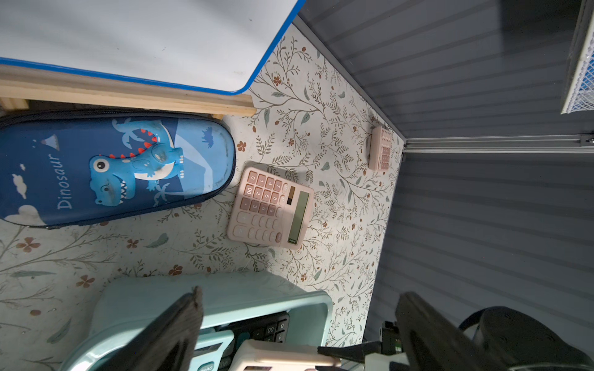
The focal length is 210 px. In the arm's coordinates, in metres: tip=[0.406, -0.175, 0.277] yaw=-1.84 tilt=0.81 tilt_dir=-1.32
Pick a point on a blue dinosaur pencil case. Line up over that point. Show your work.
Blue dinosaur pencil case: at (91, 166)
Going straight down, the gripper lands at: (168, 209)
Offset right in the image: about -0.071 m
Offset up in the image: about 0.056 m
Image right, in the arm's axes = (cos(yaw), sin(yaw)) = (cos(-1.84), sin(-1.84)) = (-0.266, -0.964)
Image up, in the arm's axes = (-sin(yaw), cos(yaw)) = (0.964, -0.266)
Move = offset right * image right + offset up * image up = -0.071 * (-0.266, -0.964) + 0.056 * (0.964, -0.266) = (0.073, 0.054) m
New position = tip + move = (0.406, -0.175) + (0.073, 0.054) = (0.479, -0.121) m
Length of the move = sqrt(0.073^2 + 0.054^2) = 0.091 m
Lined up already (within 0.02 m)? 0.091 >= 0.02, so no
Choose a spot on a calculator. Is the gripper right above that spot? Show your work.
Calculator: at (271, 214)
Going straight down, the gripper lands at: (168, 209)
Offset right in the image: about 0.153 m
Offset up in the image: about -0.027 m
Image right, in the arm's axes = (cos(yaw), sin(yaw)) = (cos(-1.84), sin(-1.84)) = (-0.266, -0.964)
Image up, in the arm's axes = (-sin(yaw), cos(yaw)) = (0.964, -0.266)
Move = offset right * image right + offset up * image up = 0.153 * (-0.266, -0.964) + (-0.027) * (0.964, -0.266) = (-0.067, -0.140) m
New position = tip + move = (0.406, -0.175) + (-0.067, -0.140) = (0.339, -0.315) m
Length of the move = sqrt((-0.067)^2 + (-0.140)^2) = 0.155 m
Lined up (within 0.02 m)? 0.155 >= 0.02, so no
